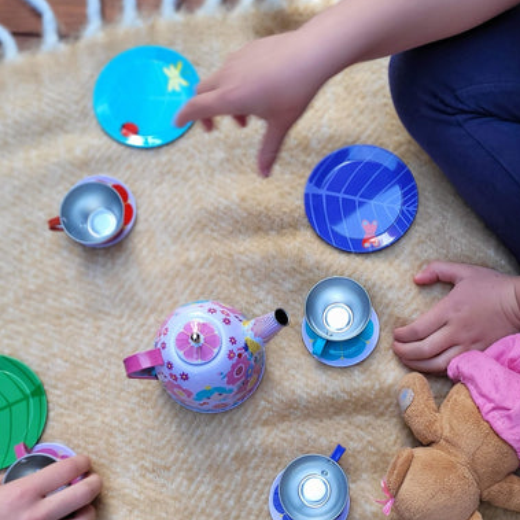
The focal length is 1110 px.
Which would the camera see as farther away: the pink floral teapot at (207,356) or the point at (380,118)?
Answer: point at (380,118)
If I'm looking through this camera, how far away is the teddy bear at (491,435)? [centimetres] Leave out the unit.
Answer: 86.9
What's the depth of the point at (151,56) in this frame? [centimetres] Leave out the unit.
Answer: 101.0
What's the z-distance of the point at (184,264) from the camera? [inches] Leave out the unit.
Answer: 38.0
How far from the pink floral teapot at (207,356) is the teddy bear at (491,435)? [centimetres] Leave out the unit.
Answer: 23.0
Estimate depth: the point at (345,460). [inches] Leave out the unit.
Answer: 36.6
